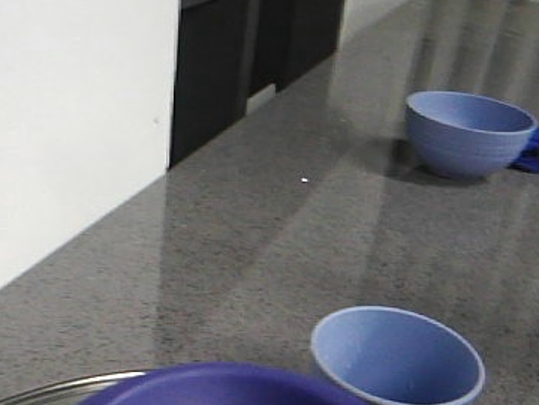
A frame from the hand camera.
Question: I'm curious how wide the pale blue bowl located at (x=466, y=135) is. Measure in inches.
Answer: Somewhere near 5.1 inches.

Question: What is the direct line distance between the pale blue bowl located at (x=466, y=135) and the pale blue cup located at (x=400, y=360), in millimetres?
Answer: Estimated: 466 millimetres.

